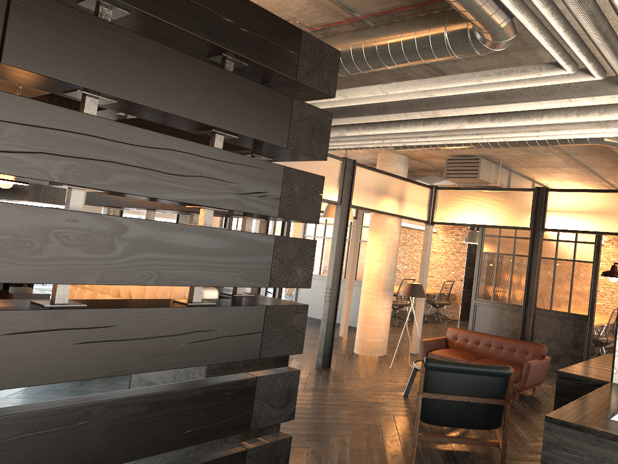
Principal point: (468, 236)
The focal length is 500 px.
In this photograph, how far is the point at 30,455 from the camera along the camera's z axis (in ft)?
6.24

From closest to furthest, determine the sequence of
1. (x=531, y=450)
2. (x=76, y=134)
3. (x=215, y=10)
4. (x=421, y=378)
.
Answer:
(x=76, y=134) → (x=215, y=10) → (x=421, y=378) → (x=531, y=450)

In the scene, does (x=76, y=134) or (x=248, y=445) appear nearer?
(x=76, y=134)

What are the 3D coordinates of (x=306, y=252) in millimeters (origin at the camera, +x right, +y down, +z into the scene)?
(-948, 89, 2950)

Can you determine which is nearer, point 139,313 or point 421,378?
point 139,313

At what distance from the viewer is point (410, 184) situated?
7.79 metres

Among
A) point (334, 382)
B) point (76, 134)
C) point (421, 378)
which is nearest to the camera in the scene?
point (76, 134)

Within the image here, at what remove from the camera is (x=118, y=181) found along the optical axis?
209 centimetres

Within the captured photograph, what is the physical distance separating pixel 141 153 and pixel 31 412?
1.08 m

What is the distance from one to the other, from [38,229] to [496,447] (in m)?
3.58

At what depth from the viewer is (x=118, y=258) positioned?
6.93 feet

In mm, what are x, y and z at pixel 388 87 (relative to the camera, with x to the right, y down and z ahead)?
(-579, -1082, 3645)

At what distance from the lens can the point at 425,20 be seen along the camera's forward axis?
116 inches

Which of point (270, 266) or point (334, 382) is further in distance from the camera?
point (334, 382)

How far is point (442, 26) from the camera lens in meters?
2.88

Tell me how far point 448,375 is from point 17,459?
8.35 feet

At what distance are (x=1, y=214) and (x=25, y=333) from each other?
45cm

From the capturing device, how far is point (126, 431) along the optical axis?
2182 mm

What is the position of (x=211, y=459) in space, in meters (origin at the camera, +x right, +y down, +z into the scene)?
(-1.29, 1.12, 2.53)

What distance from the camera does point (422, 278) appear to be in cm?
818

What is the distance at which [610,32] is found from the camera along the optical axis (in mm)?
2462

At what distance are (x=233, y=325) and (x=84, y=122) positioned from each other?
1130 mm

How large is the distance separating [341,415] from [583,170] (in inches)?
190
